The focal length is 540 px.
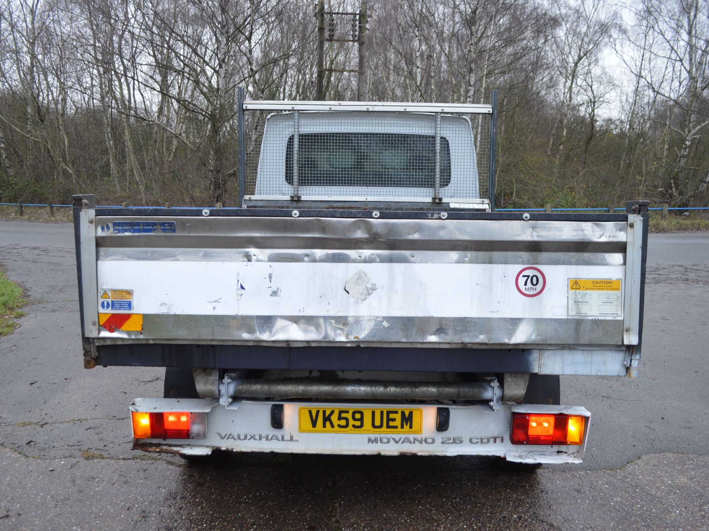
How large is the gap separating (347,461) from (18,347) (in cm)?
443

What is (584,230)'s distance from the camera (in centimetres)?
242

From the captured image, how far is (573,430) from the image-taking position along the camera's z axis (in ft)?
9.06

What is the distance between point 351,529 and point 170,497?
108 centimetres

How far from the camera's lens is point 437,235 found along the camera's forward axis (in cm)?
241

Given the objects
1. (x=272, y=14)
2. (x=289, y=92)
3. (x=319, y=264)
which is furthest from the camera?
(x=289, y=92)

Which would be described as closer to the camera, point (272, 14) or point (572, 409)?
point (572, 409)

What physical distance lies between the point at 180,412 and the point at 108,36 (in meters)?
16.3

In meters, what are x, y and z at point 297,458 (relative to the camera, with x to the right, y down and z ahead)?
(-0.38, 1.30, 3.63)

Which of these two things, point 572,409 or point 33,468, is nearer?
point 572,409

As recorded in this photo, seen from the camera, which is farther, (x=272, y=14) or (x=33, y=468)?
(x=272, y=14)

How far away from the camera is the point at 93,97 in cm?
1954

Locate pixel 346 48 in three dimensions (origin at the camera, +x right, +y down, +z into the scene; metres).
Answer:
(-0.41, -10.66, 26.51)

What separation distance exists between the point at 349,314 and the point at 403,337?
10.3 inches

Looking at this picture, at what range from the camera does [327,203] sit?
4561 mm

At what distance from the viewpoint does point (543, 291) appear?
244cm

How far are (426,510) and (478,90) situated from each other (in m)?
21.5

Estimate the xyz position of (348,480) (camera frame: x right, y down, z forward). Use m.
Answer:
(-0.04, 1.32, 3.33)

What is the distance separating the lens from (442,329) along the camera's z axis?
2.44m

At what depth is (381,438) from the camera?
2.75 m

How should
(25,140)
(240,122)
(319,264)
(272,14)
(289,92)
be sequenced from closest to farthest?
(319,264)
(240,122)
(272,14)
(289,92)
(25,140)

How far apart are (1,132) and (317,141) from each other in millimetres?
28520

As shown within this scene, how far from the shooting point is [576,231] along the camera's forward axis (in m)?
2.42
